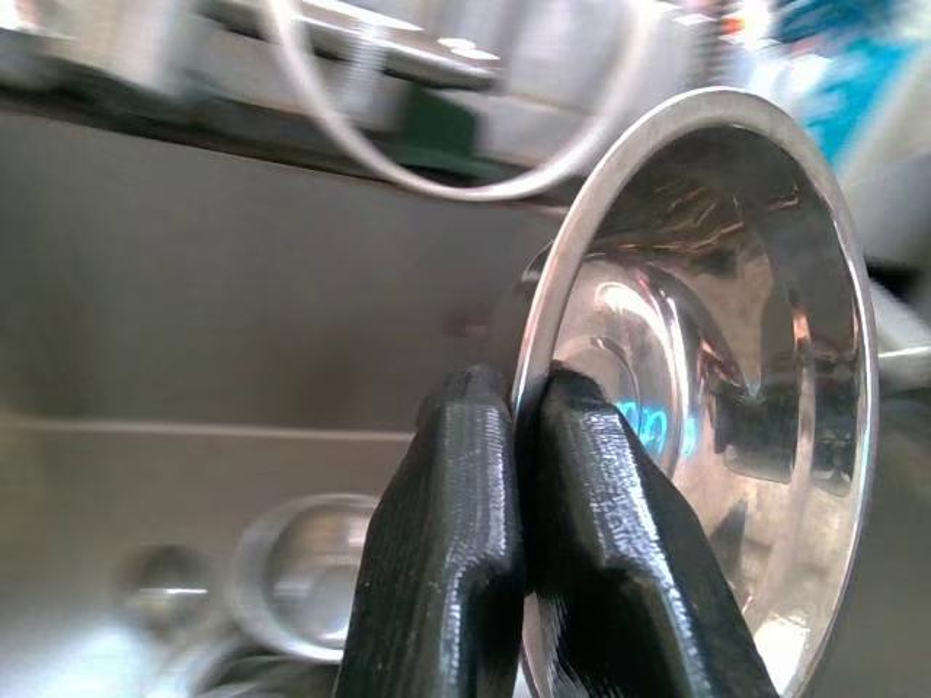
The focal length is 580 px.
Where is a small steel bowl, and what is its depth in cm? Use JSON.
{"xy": [298, 556], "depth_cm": 36.5}
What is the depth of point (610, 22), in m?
0.389
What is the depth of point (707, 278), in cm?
16.5
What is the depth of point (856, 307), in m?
0.164
